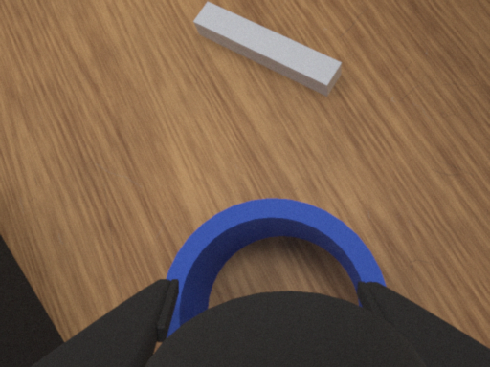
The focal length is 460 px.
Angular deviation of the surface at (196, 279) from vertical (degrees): 0
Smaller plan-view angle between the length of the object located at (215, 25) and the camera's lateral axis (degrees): 33
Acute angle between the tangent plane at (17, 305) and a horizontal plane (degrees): 90
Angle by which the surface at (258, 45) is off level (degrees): 1
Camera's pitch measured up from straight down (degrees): 19
